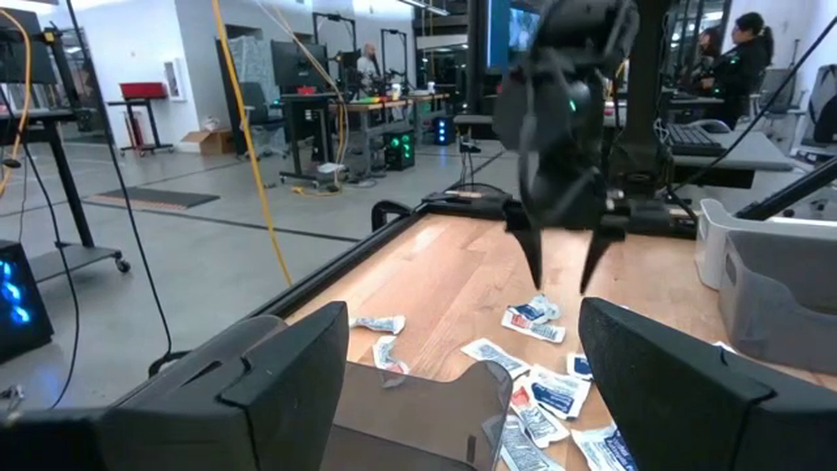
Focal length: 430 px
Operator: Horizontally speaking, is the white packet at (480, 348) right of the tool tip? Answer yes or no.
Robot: yes
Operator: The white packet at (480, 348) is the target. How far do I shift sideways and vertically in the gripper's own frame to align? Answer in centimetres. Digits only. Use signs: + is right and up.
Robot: 4.4, -17.8
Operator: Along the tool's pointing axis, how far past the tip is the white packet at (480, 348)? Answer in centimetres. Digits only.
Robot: 24.6
